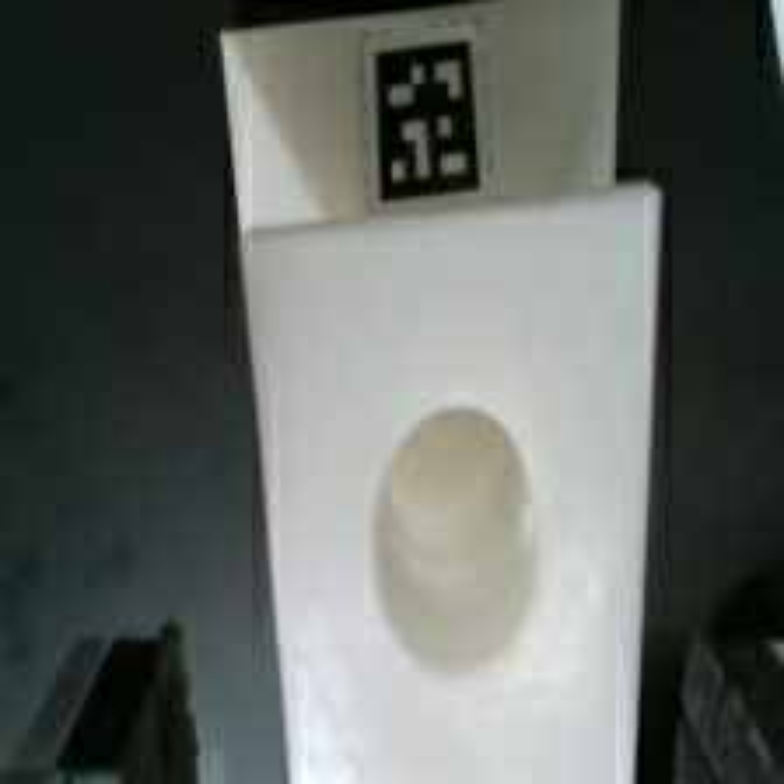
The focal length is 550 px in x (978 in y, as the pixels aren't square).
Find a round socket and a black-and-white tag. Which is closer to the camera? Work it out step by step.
Round socket: pixel (456, 526), depth ≈ 10.5 cm
Black-and-white tag: pixel (428, 117), depth ≈ 12.6 cm
Comparison: 10.5 < 12.6
Closer to the camera: round socket
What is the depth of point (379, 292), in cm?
7.6
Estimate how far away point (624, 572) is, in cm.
8.4
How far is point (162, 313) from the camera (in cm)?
14.1
